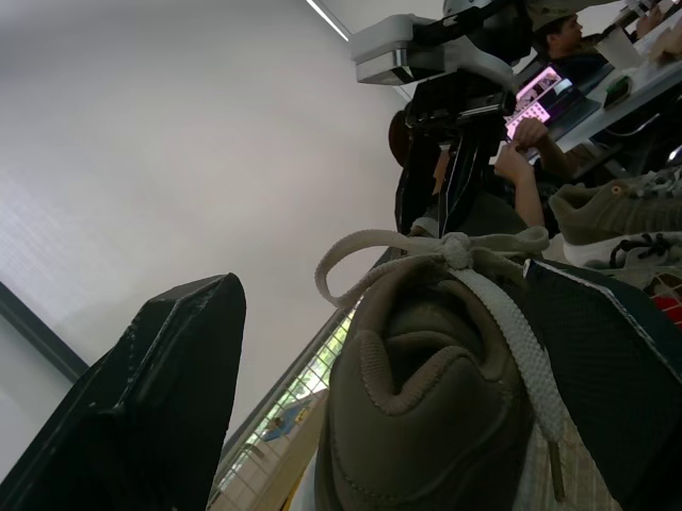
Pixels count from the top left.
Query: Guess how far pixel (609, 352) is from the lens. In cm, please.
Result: About 7.2 cm from the camera.
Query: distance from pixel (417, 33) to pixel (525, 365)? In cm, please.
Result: approx 16.6 cm
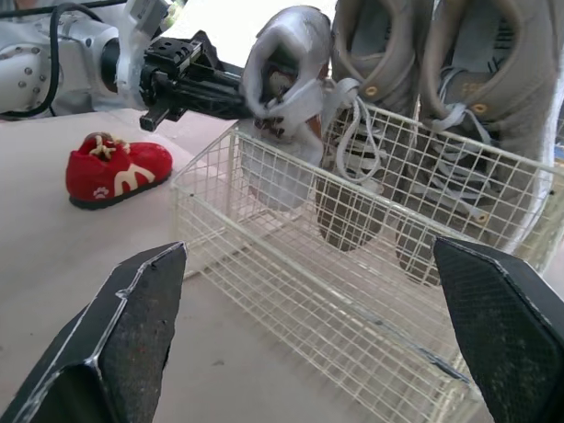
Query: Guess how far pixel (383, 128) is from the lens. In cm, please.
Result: About 28.4 cm from the camera.
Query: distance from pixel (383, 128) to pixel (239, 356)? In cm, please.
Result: approx 21.7 cm
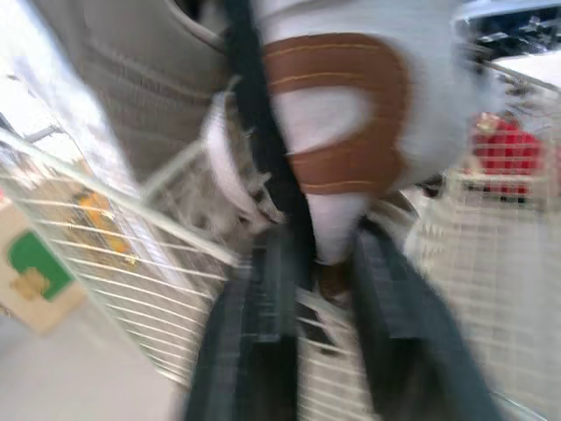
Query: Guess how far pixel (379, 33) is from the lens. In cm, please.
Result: About 6.8 cm from the camera.
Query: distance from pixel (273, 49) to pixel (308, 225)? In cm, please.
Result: approx 4.1 cm
